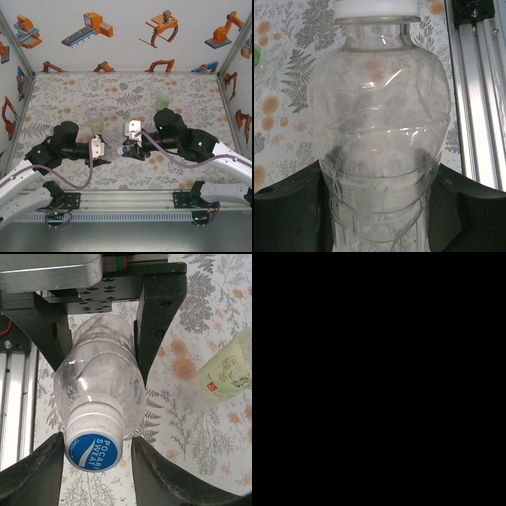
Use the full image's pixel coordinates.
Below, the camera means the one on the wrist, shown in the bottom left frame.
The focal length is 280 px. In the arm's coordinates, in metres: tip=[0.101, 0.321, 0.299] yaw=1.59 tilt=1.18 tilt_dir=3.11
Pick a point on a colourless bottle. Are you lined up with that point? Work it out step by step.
Colourless bottle: at (100, 367)
Where the gripper would land if it went straight down: (97, 441)
Error right in the image ~ 0.002 m
Error up in the image ~ 0.044 m
Image right, in the arm's axes = (cos(yaw), sin(yaw)) = (cos(1.59), sin(1.59)) = (-0.019, 1.000)
Image up, in the arm's axes = (-sin(yaw), cos(yaw)) = (-1.000, -0.019)
Move = error right * image right + error up * image up = 0.002 * (-0.019, 1.000) + 0.044 * (-1.000, -0.019) = (-0.044, 0.001) m
Goal = tip + move = (0.101, 0.321) + (-0.044, 0.001) = (0.057, 0.322) m
Distance to move = sqrt((-0.044)**2 + 0.001**2) = 0.044 m
Lined up (within 0.02 m)? 0.044 >= 0.02, so no
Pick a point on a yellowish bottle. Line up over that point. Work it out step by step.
Yellowish bottle: at (240, 364)
Where the gripper would land if it went straight down: (97, 441)
Error right in the image ~ 0.179 m
Error up in the image ~ 0.116 m
Image right, in the arm's axes = (cos(yaw), sin(yaw)) = (cos(1.59), sin(1.59)) = (-0.019, 1.000)
Image up, in the arm's axes = (-sin(yaw), cos(yaw)) = (-1.000, -0.019)
Move = error right * image right + error up * image up = 0.179 * (-0.019, 1.000) + 0.116 * (-1.000, -0.019) = (-0.119, 0.177) m
Goal = tip + move = (0.101, 0.321) + (-0.119, 0.177) = (-0.018, 0.498) m
Distance to move = sqrt((-0.119)**2 + 0.177**2) = 0.213 m
Lined up before the move (within 0.02 m)? 0.213 >= 0.02, so no
